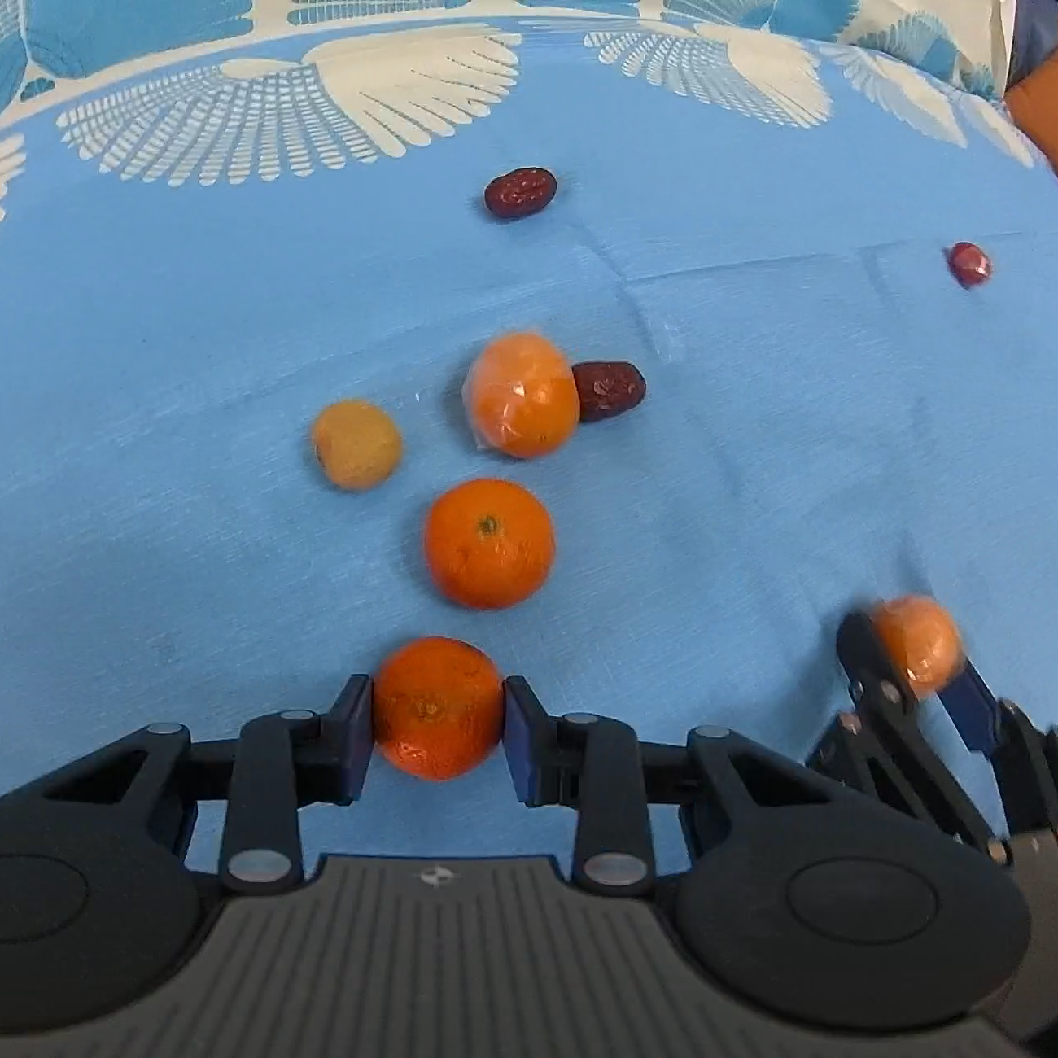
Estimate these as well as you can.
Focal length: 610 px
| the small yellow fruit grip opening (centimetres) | 2.5 |
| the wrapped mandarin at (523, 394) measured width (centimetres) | 3.5 |
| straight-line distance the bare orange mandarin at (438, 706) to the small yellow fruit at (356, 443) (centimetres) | 8.1 |
